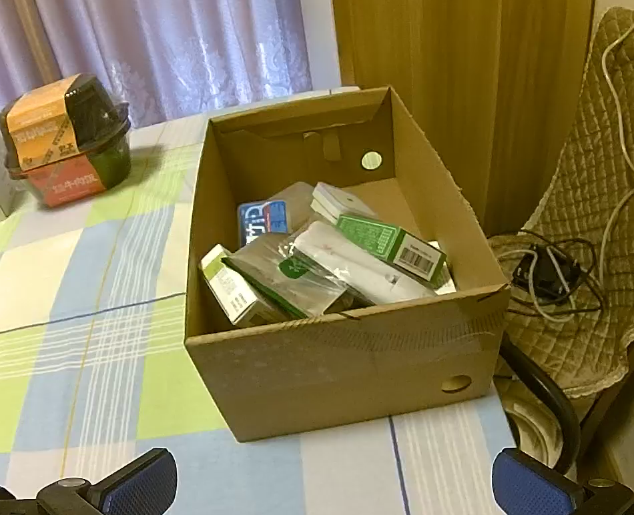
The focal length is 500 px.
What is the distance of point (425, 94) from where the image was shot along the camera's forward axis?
0.889 metres

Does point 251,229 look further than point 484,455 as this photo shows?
Yes

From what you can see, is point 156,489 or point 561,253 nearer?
point 156,489

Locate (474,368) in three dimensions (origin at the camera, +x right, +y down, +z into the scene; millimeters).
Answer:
(117, 80, 351)

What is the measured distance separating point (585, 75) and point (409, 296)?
26.85 inches

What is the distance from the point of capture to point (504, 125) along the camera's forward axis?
0.949 metres

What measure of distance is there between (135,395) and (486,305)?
0.322 metres

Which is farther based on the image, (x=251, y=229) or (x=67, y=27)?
(x=67, y=27)

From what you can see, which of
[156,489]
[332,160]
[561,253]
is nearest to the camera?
[156,489]

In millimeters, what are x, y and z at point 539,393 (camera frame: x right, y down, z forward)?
(204, 119, 413)

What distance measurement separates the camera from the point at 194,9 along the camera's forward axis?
4.828ft

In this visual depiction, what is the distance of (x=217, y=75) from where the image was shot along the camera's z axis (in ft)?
5.385

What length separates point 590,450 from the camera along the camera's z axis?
101.4cm

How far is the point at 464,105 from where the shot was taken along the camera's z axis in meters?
0.911

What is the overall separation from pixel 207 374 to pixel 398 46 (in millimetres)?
708

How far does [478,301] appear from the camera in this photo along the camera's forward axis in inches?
11.90

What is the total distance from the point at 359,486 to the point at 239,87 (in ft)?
5.190

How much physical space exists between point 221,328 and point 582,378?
647 mm

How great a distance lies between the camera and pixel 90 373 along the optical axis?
46.1cm

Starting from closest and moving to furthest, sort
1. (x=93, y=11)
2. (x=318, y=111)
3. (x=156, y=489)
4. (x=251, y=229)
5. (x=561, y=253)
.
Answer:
(x=156, y=489), (x=251, y=229), (x=318, y=111), (x=561, y=253), (x=93, y=11)

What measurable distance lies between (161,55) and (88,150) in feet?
3.653

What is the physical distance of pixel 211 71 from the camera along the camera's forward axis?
1627mm

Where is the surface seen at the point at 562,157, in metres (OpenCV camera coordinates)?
(0.475, -0.211, 0.885)
